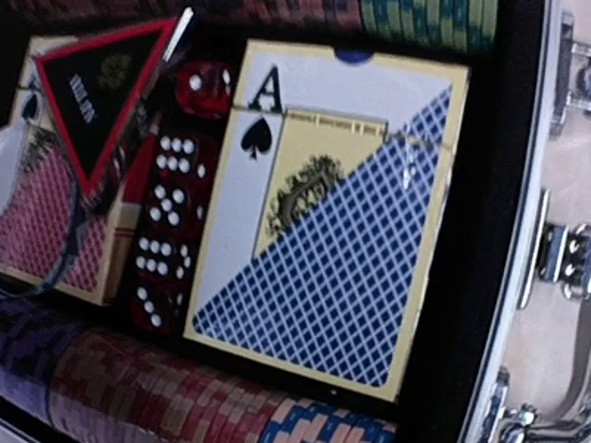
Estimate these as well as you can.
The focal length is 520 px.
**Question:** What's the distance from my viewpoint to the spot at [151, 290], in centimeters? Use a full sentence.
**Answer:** Seen from the camera, the spot at [151, 290] lies at a depth of 16 cm.

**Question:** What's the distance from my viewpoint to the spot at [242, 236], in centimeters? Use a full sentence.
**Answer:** Seen from the camera, the spot at [242, 236] lies at a depth of 14 cm.

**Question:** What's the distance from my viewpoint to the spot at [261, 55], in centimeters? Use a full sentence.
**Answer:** Seen from the camera, the spot at [261, 55] lies at a depth of 15 cm.

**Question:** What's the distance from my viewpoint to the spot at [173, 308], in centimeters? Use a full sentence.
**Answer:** Seen from the camera, the spot at [173, 308] lies at a depth of 16 cm.

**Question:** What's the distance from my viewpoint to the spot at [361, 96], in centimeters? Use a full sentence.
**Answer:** Seen from the camera, the spot at [361, 96] lies at a depth of 14 cm.

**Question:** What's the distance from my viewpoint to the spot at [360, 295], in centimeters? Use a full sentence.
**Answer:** Seen from the camera, the spot at [360, 295] lies at a depth of 13 cm.

